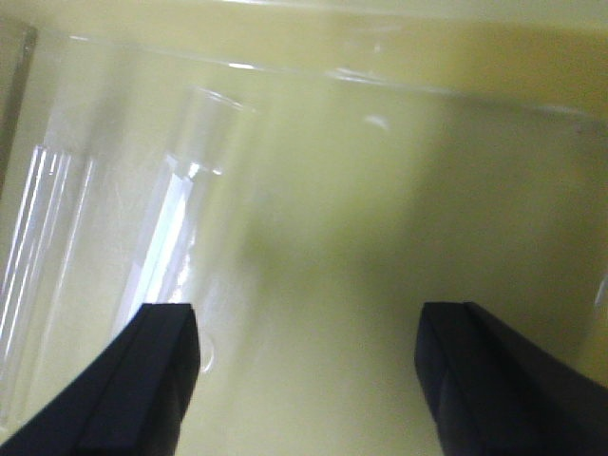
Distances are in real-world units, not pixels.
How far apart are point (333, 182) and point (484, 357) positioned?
0.262 feet

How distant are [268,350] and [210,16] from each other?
118mm

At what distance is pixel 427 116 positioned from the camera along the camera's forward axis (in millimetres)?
142

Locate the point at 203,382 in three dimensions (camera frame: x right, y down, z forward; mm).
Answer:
(-39, 64, 180)

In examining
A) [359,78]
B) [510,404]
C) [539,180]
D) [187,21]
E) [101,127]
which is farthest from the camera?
[101,127]

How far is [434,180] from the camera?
141 millimetres

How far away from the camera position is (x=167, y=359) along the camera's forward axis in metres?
0.090

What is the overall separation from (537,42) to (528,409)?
7.8 cm

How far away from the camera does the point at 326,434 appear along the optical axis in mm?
154

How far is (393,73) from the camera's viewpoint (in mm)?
145

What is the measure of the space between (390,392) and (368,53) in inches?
4.05

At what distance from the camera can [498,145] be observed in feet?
0.432

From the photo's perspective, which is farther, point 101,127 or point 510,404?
point 101,127

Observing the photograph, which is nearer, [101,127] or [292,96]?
[292,96]

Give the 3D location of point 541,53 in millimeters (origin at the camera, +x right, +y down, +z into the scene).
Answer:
(54, -37, 109)

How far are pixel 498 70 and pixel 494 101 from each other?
0.037 feet

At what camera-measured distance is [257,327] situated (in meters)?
0.170

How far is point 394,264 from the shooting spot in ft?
0.477

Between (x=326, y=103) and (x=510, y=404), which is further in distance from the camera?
(x=326, y=103)

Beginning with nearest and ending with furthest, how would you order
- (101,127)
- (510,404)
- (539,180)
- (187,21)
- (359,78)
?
(510,404) → (539,180) → (359,78) → (187,21) → (101,127)

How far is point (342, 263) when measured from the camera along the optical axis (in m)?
0.155

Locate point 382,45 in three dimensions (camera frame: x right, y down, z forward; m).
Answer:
(0.022, -0.048, 0.134)

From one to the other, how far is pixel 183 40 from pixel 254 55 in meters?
0.036
